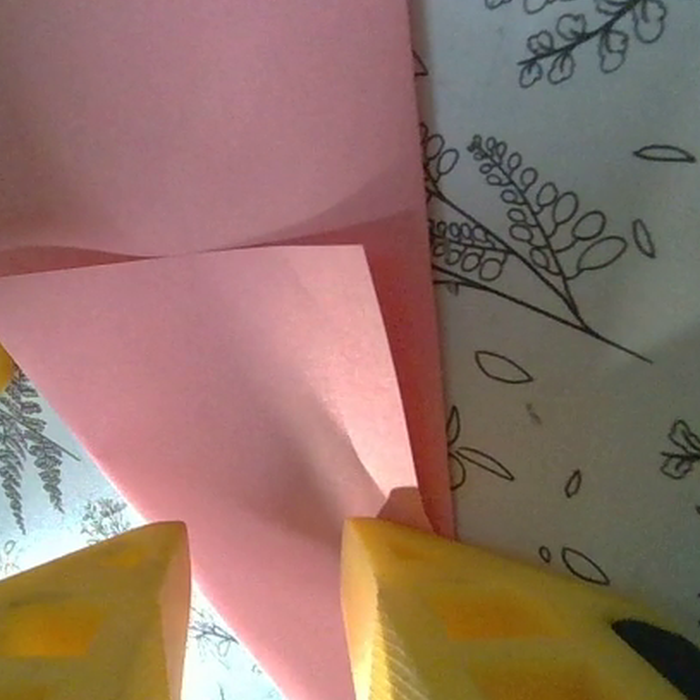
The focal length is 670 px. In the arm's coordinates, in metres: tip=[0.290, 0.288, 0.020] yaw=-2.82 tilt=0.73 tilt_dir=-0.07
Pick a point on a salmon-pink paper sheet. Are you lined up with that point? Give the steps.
Salmon-pink paper sheet: pixel (195, 238)
Spot straight below the gripper: (298, 531)
Error right in the image ≈ -0.017 m
Error up in the image ≈ 0.043 m
Image right, in the arm's axes = (cos(yaw), sin(yaw)) = (cos(-2.82), sin(-2.82)) = (-0.949, -0.316)
Image up, in the arm's axes = (-sin(yaw), cos(yaw)) = (0.316, -0.949)
Move = error right * image right + error up * image up = -0.017 * (-0.949, -0.316) + 0.043 * (0.316, -0.949) = (0.030, -0.035) m
New position = tip + move = (0.290, 0.288) + (0.030, -0.035) = (0.320, 0.253) m
Length of the move = sqrt(0.030^2 + (-0.035)^2) = 0.046 m
Lined up (within 0.02 m)? 0.046 >= 0.02, so no
